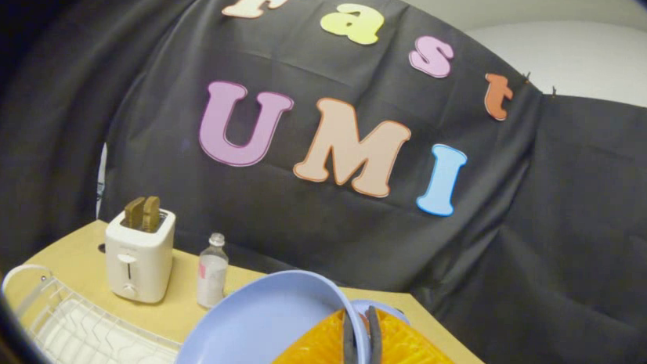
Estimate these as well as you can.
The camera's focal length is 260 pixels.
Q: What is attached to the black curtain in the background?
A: Large colorful letters
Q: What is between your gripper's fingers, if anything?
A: The rim of a blue dish
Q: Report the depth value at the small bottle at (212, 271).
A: The depth is 44.7 centimeters.
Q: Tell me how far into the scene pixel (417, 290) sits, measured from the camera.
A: It's 90.6 centimeters away.
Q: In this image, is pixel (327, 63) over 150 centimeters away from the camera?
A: No
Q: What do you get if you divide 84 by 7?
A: Dividing 84 by 7 gives 12.
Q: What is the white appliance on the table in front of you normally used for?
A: Toasting bread
